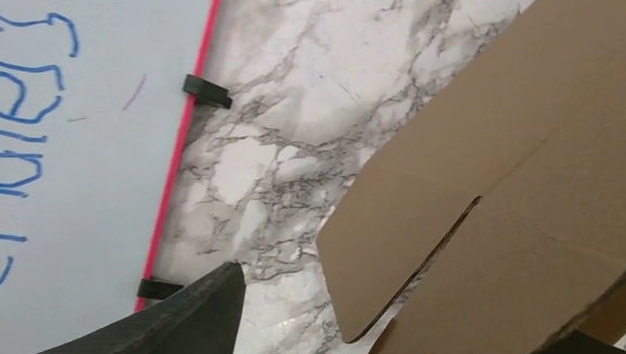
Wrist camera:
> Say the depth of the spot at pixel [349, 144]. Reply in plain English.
Depth: 36.3 centimetres.
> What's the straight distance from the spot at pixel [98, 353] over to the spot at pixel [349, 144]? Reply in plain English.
29.5 centimetres or so.
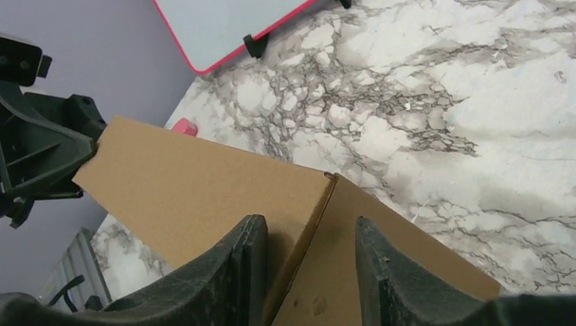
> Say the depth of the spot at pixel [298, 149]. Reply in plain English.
Depth: 45.9 centimetres.
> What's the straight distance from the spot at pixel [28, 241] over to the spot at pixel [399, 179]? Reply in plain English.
68.4 centimetres or so.
